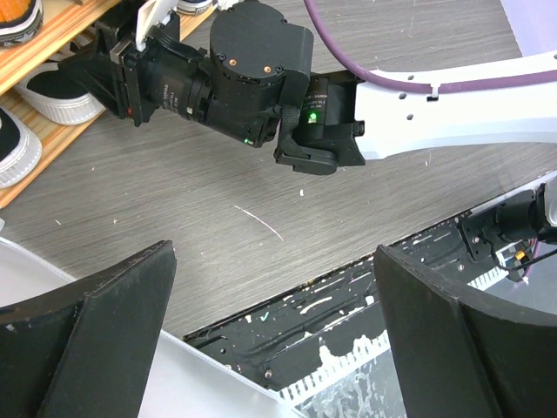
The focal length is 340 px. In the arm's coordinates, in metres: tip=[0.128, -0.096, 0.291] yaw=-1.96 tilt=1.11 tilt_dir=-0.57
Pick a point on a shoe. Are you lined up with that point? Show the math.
Shoe: at (20, 15)
Where the gripper would land if it went straight down: (195, 266)
Error right in the picture ≈ -0.146 m
Error up in the picture ≈ 0.159 m
Picture right, in the arm's axes = (cos(yaw), sin(yaw)) = (cos(-1.96), sin(-1.96)) = (-0.379, -0.925)
Picture up, in the arm's axes = (-sin(yaw), cos(yaw)) = (0.925, -0.379)
Move = error right × picture right + error up × picture up = -0.146 × (-0.379, -0.925) + 0.159 × (0.925, -0.379) = (0.202, 0.075) m
New position = tip + move = (0.128, -0.096) + (0.202, 0.075) = (0.330, -0.021) m
Distance to move = √(0.202² + 0.075²) = 0.215 m
Lined up (within 0.02 m)? 0.215 ≥ 0.02, so no
